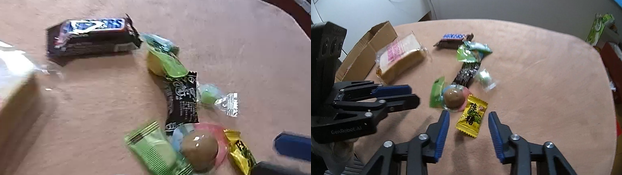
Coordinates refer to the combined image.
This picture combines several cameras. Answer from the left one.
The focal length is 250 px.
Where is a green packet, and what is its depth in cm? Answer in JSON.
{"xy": [159, 155], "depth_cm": 15.7}
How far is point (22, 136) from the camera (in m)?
0.14
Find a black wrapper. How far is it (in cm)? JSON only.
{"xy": [182, 99], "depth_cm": 18.4}
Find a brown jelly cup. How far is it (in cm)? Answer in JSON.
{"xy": [199, 150], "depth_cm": 16.4}
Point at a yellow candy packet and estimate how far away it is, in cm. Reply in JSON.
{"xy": [239, 154], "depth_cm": 17.3}
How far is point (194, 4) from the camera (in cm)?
28.7
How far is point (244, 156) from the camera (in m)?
0.17
